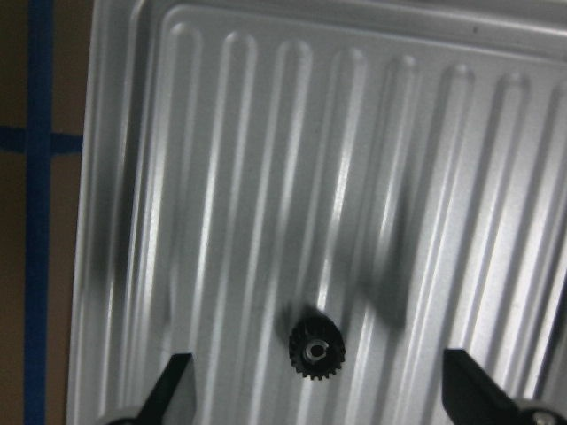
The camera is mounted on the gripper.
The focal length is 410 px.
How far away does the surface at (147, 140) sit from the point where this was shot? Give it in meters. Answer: The camera is 0.158 meters from the surface at (147, 140).
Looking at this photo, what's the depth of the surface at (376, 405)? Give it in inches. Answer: Around 6.8 inches.
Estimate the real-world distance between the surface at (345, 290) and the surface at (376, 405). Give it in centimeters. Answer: ~5.2 centimeters
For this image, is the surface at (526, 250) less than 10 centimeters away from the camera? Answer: no
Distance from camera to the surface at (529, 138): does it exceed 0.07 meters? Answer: yes
